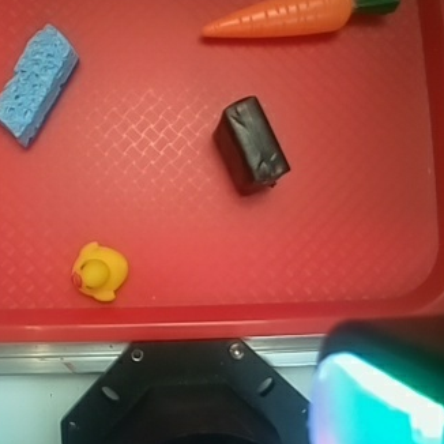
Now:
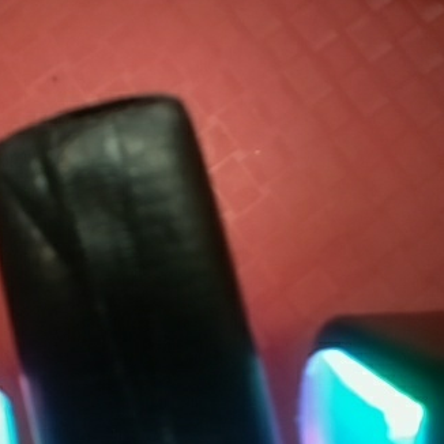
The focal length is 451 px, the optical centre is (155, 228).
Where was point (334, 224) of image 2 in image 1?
[290, 124]
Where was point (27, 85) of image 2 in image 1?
[192, 99]
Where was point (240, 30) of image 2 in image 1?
[252, 70]
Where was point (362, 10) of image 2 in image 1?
[289, 55]
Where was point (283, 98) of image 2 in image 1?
[269, 89]
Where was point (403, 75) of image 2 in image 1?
[305, 74]
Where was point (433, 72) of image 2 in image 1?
[315, 71]
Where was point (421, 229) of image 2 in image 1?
[318, 121]
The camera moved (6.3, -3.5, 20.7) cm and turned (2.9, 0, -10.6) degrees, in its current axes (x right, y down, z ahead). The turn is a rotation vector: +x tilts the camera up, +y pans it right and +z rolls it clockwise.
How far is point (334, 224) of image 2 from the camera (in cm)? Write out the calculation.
In image 1: (290, 124)
Lens distortion: small
With the camera's turn undone = (290, 124) rotated by (-2.9, 0, 10.6) degrees = (303, 174)
Parallax in y = 174 − 224 = -50 px
Pixels from centre = 174 − 228 = -54 px
Depth = (focal length × move down − pixels from centre × move ahead) ÷ parallax = (451 × (-3.5) − (-54) × 20.7) ÷ (-50) = (-1578.5 − (-1117.8)) ÷ (-50) = -460.7 ÷ (-50) = 9.2 cm
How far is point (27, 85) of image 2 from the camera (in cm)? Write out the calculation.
In image 1: (192, 99)
Lens distortion: small
With the camera's turn undone = (192, 99) rotated by (-2.9, 0, 10.6) degrees = (212, 132)
Parallax in x = 212 − 27 = 185 px
Pixels from centre = 212 − 155 = 57 px
Depth = (focal length × move right − pixels from centre × move ahead) ÷ parallax = (451 × 6.3 − 57 × 20.7) ÷ 185 = (2841.3 − 1179.9) ÷ 185 = 1661.4 ÷ 185 = 9.0 cm
